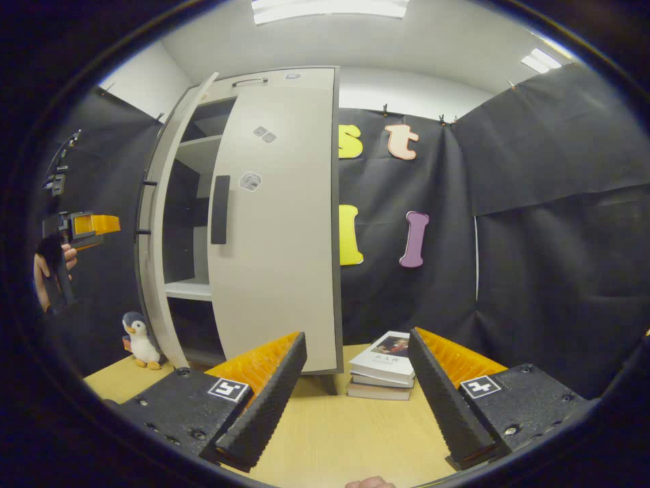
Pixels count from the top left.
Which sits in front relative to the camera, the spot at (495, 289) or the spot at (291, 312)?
spot at (291, 312)
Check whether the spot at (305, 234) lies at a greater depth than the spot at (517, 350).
no
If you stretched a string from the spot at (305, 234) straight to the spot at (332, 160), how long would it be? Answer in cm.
18.5
